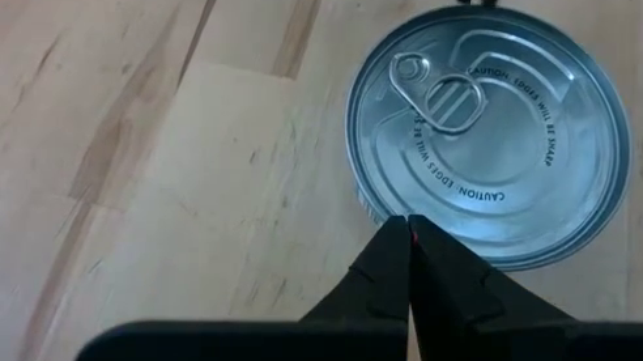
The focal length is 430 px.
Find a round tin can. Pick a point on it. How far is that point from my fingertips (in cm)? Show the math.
Where the fingertips would meet: at (408, 230), depth ≈ 11.0 cm
Round tin can: at (489, 131), depth ≈ 13.1 cm
Ahead = object depth − fingertip depth = 13.1 − 11.0 = 2.1 cm
Right of the fingertips ≈ 2.7 cm
Down from the fingertips ≈ -2.7 cm
Total distance = √(ahead² + right² + down²) = √(2.1² + 2.7² + (-2.7)²) = 4.4 cm
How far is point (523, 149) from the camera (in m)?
0.13
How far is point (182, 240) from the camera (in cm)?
14.4
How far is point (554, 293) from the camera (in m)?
0.14
